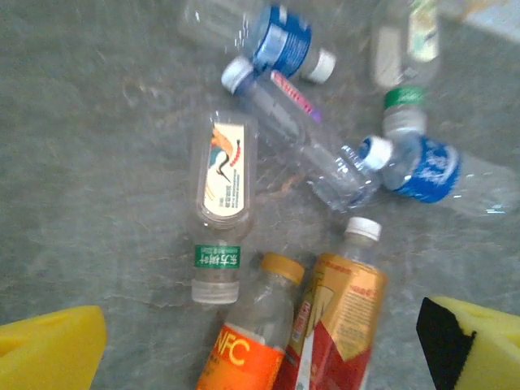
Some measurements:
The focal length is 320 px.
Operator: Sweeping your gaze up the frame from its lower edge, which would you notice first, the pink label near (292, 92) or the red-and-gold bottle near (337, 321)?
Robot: the red-and-gold bottle
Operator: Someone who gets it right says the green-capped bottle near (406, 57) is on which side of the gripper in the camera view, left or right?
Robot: right
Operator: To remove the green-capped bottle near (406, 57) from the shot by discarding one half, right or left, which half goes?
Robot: right
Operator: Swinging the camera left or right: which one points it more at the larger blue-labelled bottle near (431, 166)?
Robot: right
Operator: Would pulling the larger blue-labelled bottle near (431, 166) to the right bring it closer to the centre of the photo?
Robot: no
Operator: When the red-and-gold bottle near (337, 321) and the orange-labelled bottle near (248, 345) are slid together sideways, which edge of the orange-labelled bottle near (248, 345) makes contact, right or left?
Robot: right
